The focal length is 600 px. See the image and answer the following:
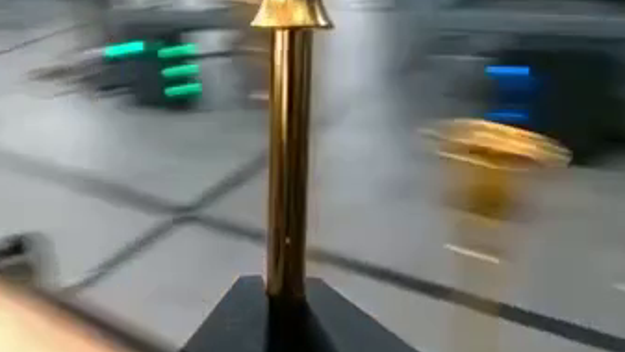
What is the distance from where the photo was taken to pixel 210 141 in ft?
10.484

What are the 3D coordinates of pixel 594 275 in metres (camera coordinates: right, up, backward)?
(0.898, -0.323, -2.069)

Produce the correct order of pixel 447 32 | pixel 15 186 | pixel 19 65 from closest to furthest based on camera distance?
1. pixel 15 186
2. pixel 447 32
3. pixel 19 65

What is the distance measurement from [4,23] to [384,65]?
143.61 inches

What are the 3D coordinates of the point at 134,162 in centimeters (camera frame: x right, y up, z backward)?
(-92.2, 7.4, -303.0)

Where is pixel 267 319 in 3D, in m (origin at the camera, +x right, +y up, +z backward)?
(-0.007, -0.021, -0.087)

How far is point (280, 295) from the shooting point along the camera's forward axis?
0.095 m

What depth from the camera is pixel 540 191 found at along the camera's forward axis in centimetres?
256.2

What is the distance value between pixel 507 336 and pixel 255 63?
223.0 cm

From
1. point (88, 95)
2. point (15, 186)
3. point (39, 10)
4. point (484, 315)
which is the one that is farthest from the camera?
point (39, 10)

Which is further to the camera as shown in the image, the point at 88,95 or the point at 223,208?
the point at 88,95

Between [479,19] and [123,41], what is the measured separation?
2054 mm

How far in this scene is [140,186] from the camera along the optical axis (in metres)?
2.792

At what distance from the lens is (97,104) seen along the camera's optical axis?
3.860m

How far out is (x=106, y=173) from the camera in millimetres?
2934

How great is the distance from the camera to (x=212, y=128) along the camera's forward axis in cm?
335.2

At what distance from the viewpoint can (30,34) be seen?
5381 mm

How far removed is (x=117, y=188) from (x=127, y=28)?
127.1 cm

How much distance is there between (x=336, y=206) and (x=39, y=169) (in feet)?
5.246

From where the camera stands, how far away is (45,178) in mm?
2906

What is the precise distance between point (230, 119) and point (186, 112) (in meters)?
0.328

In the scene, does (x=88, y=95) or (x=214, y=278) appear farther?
(x=88, y=95)

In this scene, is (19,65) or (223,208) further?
(19,65)
